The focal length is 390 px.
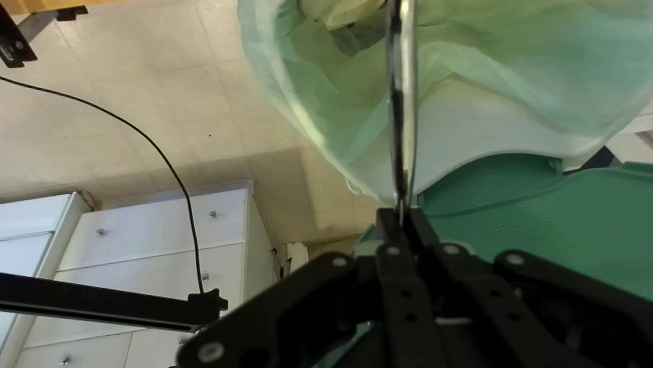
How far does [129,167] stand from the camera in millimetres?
1802

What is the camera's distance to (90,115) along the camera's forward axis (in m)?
1.593

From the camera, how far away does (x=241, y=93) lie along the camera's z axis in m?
1.584

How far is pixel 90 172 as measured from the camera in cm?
180.1

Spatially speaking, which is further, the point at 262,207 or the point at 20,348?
the point at 262,207

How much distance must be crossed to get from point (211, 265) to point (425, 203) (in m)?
1.362

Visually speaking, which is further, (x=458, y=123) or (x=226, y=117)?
(x=226, y=117)

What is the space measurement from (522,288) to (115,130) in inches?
71.72

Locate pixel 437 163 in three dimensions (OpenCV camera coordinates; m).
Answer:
(0.086, -0.016, 0.299)

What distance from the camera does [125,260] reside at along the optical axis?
5.210ft

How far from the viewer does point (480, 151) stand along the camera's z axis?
293mm

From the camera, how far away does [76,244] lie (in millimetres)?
1671

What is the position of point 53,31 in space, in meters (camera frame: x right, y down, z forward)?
(-0.932, -0.519, 1.345)

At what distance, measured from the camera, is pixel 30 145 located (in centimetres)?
167.4

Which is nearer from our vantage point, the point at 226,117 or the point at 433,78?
the point at 433,78

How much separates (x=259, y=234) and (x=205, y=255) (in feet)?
1.116

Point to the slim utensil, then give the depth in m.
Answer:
(410, 89), 0.143 m

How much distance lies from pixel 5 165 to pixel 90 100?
585 mm
